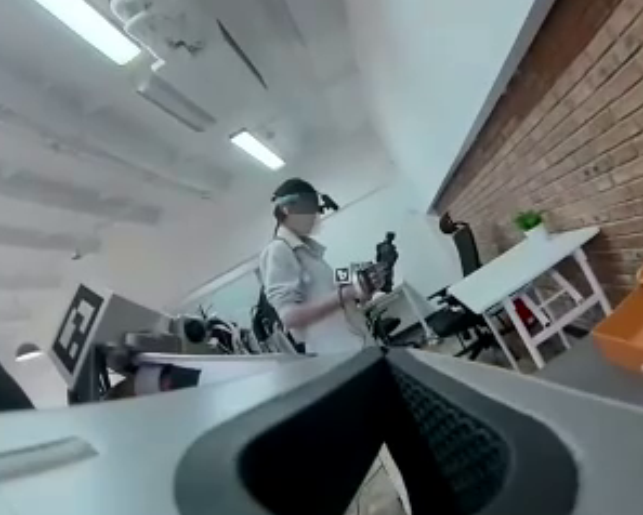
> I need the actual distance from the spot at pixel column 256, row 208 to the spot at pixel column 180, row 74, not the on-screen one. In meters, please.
2.86 m
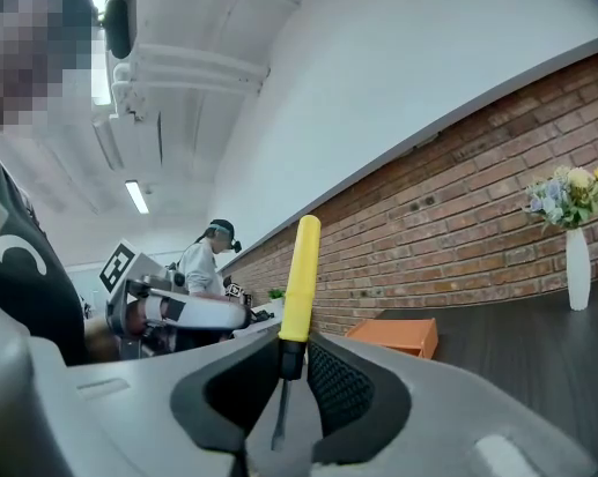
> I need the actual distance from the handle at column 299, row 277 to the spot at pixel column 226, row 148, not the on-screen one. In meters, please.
2.85 m
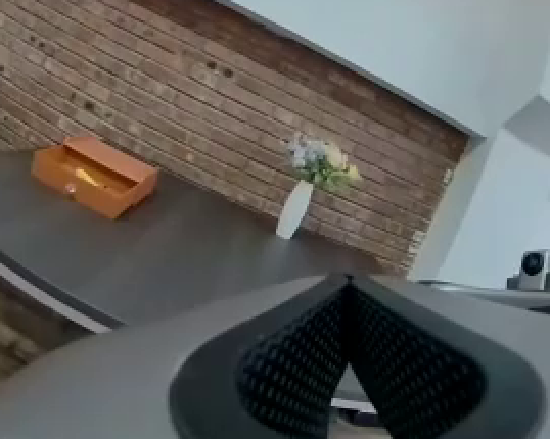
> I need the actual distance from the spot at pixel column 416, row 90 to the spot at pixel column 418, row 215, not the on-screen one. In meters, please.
0.57 m
